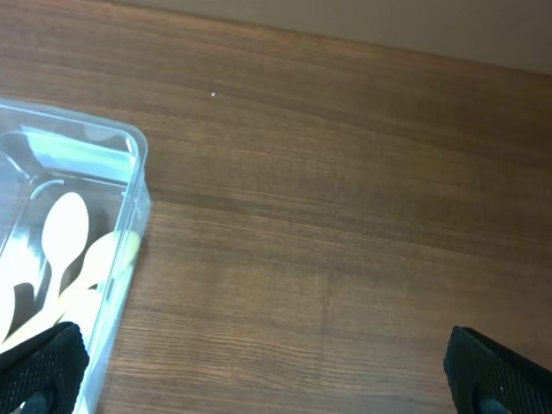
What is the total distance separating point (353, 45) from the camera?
1.501 feet

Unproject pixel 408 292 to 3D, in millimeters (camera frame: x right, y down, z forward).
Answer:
(127, 82, 360)

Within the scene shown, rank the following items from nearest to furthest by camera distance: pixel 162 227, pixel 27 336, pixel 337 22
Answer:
1. pixel 27 336
2. pixel 162 227
3. pixel 337 22

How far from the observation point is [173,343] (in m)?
0.31

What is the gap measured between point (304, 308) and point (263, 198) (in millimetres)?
112

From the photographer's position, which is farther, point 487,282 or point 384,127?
point 384,127

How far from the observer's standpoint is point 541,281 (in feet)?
1.27

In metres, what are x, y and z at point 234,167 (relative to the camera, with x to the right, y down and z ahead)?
(-0.043, -0.040, 0.376)

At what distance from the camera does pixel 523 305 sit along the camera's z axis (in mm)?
375

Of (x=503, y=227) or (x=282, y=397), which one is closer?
(x=282, y=397)

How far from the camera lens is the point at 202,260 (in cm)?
33.9

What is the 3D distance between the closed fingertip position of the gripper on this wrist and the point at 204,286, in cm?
24.7

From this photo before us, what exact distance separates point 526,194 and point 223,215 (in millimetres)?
337

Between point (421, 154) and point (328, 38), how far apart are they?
18.0 cm

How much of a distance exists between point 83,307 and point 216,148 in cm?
19.0

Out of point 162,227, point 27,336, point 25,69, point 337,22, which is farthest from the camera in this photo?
point 337,22

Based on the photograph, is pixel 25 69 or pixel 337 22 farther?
pixel 337 22

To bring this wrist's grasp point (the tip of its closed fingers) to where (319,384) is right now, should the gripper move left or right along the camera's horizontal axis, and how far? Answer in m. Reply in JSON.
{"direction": "right", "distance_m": 0.040}

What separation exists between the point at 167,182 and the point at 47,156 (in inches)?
4.09

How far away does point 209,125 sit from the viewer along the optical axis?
1.272 feet

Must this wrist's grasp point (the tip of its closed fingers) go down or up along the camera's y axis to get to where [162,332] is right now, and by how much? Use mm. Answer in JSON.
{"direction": "down", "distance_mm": 72}

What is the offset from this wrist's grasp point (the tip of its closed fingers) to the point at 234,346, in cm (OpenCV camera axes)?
(-3.3, 8.5, 22.4)

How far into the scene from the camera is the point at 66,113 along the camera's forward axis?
260 mm

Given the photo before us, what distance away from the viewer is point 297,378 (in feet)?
1.04

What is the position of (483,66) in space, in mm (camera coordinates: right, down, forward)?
(265, -180, 480)

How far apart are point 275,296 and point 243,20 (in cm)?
32.3

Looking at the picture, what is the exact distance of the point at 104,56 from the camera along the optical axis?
1.300 ft
